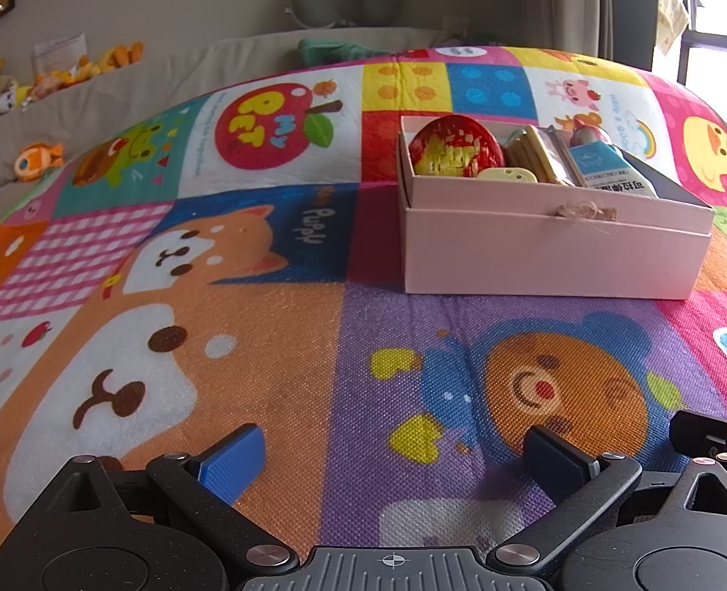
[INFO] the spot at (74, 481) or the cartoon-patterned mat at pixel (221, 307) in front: The spot at (74, 481).
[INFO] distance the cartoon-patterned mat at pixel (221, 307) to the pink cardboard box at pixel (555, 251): 18.8 cm.
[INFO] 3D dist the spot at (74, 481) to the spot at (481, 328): 18.9 cm.
